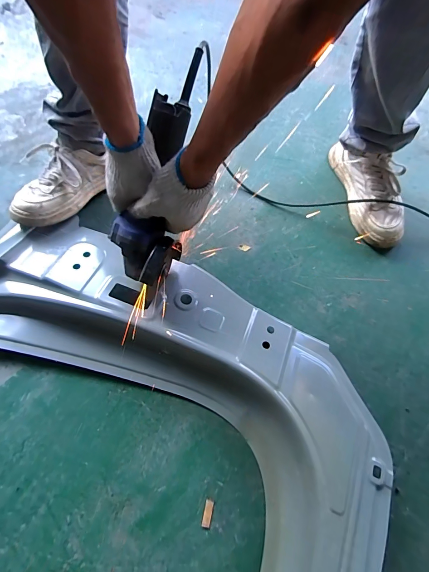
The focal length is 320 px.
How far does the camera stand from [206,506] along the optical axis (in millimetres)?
488

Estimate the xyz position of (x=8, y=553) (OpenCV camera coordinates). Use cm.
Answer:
(-29.8, 38.7, 46.1)

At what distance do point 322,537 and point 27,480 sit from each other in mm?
437

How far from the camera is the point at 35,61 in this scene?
2.672ft

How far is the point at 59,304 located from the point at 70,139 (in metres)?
0.300

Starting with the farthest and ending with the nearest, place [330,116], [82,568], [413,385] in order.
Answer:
[330,116] → [413,385] → [82,568]

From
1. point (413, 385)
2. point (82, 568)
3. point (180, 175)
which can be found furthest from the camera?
point (413, 385)

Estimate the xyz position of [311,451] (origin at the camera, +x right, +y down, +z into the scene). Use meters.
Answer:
(0.140, 0.238, 0.456)

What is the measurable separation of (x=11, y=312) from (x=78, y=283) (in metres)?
0.142

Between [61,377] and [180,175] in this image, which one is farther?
[61,377]

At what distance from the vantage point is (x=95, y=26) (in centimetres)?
28.5

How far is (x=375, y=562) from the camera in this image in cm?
42.4

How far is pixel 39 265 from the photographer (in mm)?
779

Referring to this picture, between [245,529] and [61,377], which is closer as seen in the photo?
[245,529]

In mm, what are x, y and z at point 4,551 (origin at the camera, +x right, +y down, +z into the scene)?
(-305, 386, 461)

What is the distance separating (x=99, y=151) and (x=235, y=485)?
0.633m

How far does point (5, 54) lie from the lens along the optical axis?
32.28 inches

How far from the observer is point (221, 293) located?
1.831ft

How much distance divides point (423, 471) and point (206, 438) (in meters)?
0.352

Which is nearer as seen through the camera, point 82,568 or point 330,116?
point 82,568

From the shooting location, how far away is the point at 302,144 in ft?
2.505

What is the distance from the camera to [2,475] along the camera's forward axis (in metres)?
0.493

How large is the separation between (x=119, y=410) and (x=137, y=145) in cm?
41.0
